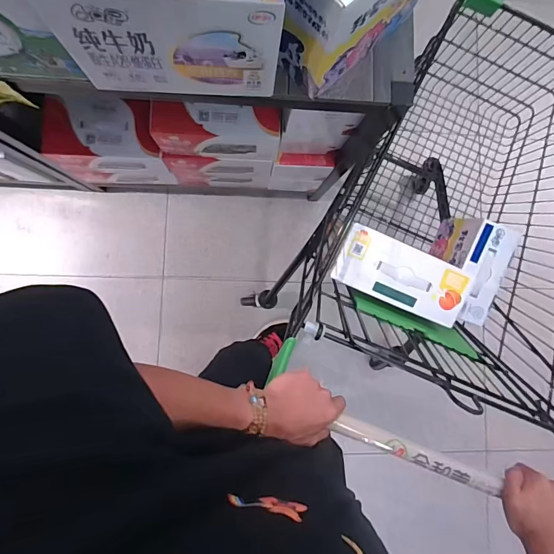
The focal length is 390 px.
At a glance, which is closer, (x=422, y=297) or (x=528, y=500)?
(x=528, y=500)

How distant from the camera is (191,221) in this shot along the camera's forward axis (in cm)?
135.7

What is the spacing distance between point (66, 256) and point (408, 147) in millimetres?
1151

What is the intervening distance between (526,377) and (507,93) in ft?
2.157

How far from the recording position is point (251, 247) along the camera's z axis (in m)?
1.377

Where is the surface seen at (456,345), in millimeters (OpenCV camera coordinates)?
(348, 127, 769)

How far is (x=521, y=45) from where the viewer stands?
0.767m

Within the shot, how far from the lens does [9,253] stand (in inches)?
53.27

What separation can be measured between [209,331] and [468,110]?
104.9 cm

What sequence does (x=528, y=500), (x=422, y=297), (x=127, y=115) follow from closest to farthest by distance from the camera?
(x=528, y=500) → (x=422, y=297) → (x=127, y=115)

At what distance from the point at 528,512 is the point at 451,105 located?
885 millimetres

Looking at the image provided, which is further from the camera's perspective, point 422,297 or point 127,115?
point 127,115

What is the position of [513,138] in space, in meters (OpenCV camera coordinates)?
(0.608, -0.360, 0.956)

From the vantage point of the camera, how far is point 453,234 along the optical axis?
0.919m

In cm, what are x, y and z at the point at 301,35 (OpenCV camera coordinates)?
(3.2, -31.2, 47.3)

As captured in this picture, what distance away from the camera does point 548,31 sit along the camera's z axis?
0.720 m

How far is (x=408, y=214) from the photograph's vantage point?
1.017 meters

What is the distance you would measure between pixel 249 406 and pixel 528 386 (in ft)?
1.900

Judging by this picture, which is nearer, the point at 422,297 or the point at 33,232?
the point at 422,297

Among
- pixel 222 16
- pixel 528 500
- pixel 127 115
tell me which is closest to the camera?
pixel 222 16

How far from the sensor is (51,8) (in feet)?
1.285

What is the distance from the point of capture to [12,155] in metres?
0.948

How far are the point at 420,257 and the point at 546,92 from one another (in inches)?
20.59
